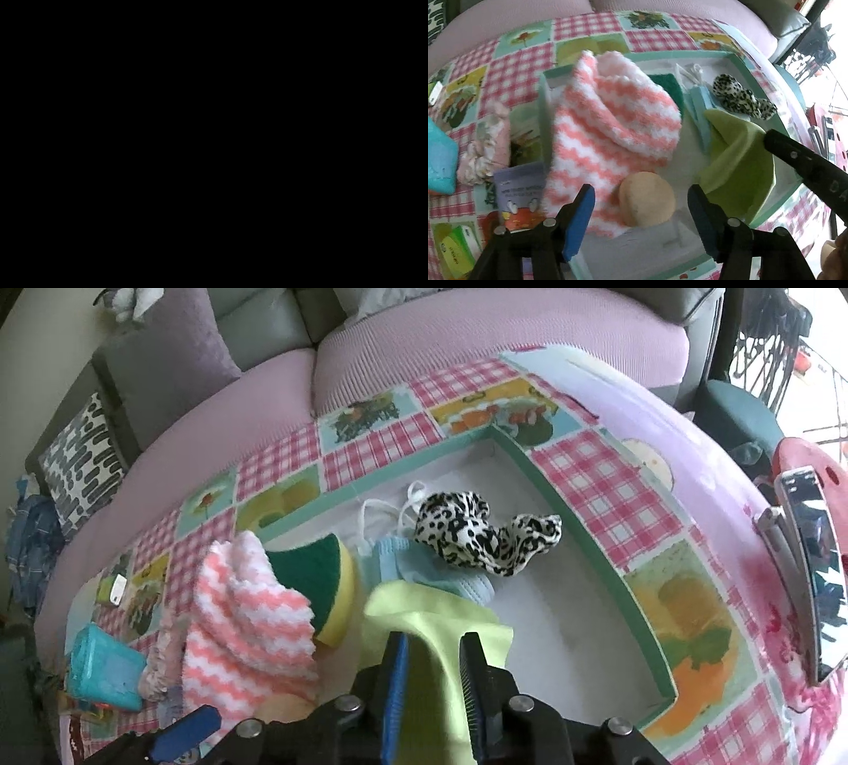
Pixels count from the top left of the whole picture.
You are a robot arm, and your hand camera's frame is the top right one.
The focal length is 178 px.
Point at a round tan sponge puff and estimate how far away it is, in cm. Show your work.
Location: (646, 199)
Edges: (641, 171), (651, 226)
Size in pixels = √((651 − 641)² + (226 − 171)²) = 56 px
True size ≈ 4.7 cm
Distance from the camera = focal length × true size / size in pixels = 178 × 4.7 / 56 = 14.9 cm
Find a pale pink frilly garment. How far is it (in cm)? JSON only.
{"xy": [486, 145], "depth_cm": 12.9}
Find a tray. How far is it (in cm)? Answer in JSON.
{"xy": [544, 104], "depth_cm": 16.8}
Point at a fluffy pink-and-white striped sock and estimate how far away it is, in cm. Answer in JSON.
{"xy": [611, 122], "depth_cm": 13.6}
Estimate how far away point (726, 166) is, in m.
0.15
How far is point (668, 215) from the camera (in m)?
0.14
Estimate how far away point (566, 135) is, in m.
0.12
